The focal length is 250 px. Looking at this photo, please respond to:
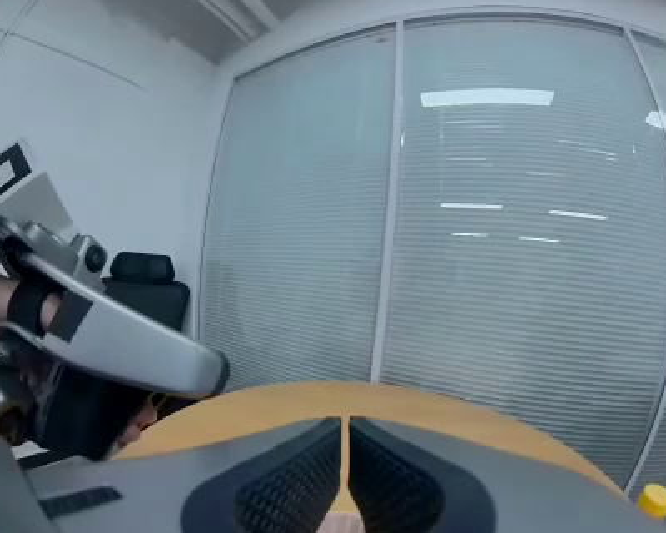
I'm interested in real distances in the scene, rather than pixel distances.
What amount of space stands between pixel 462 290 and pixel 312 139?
2.959ft

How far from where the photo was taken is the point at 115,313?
0.08m

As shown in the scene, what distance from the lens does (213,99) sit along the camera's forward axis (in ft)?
4.67

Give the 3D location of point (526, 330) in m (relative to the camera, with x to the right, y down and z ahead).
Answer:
(0.622, 0.194, 0.659)

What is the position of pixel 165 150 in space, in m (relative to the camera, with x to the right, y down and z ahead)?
(-0.982, -0.699, 1.279)

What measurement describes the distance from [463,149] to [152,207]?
1.56 meters

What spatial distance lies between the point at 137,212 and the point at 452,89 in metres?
1.63

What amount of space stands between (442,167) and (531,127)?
1.223 feet

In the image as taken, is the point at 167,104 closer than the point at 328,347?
No

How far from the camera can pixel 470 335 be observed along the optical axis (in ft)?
2.43

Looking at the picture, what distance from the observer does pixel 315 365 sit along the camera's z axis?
98.0 centimetres

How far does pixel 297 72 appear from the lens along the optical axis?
1.18 metres

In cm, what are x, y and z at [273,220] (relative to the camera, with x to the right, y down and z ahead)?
(-27.1, -21.2, 113.6)

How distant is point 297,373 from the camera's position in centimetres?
101.4

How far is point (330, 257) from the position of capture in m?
1.00

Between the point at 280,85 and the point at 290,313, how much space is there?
1.21 meters

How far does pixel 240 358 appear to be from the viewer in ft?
3.82

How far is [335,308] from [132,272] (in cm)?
108.7

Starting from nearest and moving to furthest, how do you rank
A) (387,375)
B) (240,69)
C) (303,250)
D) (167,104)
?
(387,375)
(303,250)
(167,104)
(240,69)

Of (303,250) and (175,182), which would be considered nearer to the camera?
(303,250)

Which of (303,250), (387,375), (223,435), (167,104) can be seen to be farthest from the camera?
(167,104)

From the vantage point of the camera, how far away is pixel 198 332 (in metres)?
1.31

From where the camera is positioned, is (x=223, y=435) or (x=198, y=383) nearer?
(x=198, y=383)
